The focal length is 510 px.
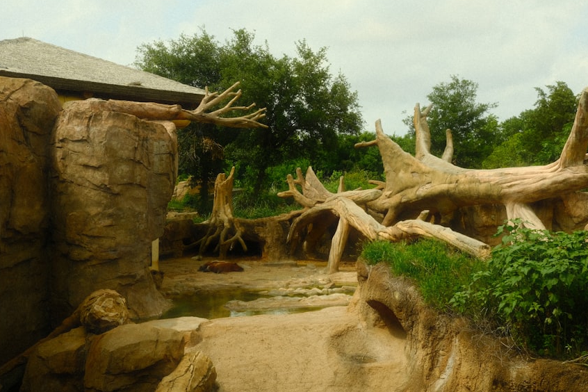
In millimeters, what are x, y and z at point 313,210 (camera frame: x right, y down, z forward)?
(592, 443, 15258)

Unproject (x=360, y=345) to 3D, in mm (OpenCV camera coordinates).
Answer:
(859, 1925, 6636)

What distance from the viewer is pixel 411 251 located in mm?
6619

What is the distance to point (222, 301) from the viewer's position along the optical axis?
10.0 meters

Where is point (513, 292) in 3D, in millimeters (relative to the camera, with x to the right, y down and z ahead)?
(1836, 803, 4254)

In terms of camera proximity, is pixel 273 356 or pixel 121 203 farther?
pixel 121 203

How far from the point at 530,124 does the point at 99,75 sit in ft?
39.6

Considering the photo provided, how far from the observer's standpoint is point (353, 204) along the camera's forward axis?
13.2m

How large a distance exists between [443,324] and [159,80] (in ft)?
37.7

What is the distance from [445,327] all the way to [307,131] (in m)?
17.9

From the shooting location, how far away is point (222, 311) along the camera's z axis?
9.15 meters

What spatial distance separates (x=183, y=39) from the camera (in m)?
27.0

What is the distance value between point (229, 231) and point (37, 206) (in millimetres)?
9426

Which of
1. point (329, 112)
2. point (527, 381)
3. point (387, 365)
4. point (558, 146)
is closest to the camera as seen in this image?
point (527, 381)

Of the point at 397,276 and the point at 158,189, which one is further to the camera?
the point at 158,189

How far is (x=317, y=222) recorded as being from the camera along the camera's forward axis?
16.1 meters

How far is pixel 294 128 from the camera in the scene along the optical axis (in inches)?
879

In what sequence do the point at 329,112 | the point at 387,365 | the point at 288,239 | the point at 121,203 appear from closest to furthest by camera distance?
the point at 387,365
the point at 121,203
the point at 288,239
the point at 329,112

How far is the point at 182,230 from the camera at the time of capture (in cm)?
1686

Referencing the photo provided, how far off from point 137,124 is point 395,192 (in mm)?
7352

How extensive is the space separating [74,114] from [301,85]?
14782mm

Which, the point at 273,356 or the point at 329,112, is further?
the point at 329,112

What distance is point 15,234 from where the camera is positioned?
6.92 metres
